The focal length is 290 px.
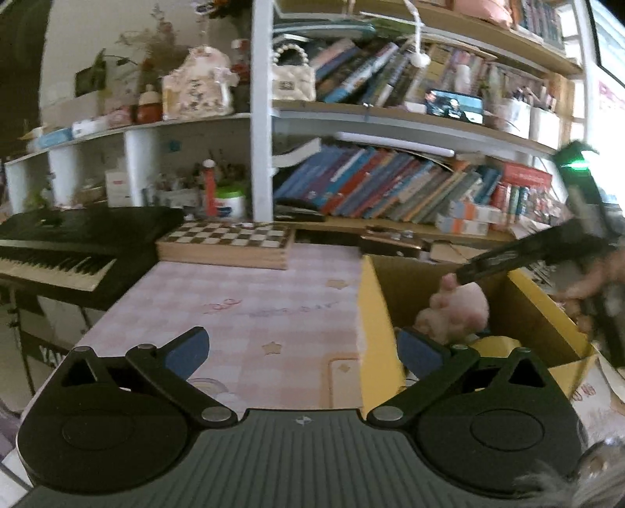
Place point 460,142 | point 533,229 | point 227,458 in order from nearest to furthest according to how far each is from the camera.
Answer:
point 227,458, point 533,229, point 460,142

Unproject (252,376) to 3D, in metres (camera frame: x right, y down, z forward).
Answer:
(-0.058, 0.137, 0.323)

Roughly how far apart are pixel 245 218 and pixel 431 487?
76.7 cm

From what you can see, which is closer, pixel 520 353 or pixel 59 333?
pixel 520 353

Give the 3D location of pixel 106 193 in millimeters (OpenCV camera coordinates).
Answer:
(-686, -233, 838)

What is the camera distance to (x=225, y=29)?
2.144 feet

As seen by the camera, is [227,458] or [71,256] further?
[71,256]

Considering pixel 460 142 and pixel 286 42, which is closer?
pixel 286 42

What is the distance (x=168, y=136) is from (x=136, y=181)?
0.765ft

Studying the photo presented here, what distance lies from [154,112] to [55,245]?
0.448 metres

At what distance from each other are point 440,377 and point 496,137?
2.387 ft

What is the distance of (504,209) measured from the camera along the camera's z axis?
68.1 cm

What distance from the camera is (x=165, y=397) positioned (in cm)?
6.5

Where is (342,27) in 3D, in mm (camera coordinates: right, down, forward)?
(89, -510, 485)

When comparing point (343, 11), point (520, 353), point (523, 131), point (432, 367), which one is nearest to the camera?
point (520, 353)

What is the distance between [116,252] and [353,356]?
1.749 ft

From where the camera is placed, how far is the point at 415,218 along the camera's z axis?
73.3cm

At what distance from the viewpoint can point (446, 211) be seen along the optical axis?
2.323 ft

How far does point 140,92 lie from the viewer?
68.5 centimetres

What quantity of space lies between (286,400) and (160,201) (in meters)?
0.762

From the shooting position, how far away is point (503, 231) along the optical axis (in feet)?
2.257

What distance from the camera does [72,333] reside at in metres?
0.983

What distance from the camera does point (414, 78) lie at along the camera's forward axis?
58.4 centimetres
